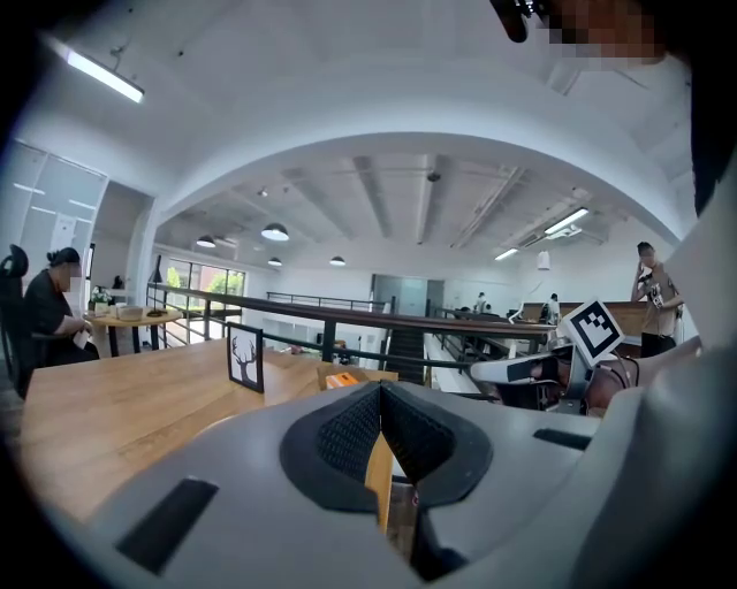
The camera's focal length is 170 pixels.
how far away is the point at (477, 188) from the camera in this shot 3.18 m, roughly.
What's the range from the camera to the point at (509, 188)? That's 2.58 m.
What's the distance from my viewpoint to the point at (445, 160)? Estimated at 2.67 m.
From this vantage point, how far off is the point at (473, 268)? About 5.78 m from the camera.
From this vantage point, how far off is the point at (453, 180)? It's roughly 3.13 m from the lens.
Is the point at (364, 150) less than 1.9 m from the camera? Yes.
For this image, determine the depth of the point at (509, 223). I'd say 3.99 m.
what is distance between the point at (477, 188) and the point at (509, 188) Around 0.75 m.
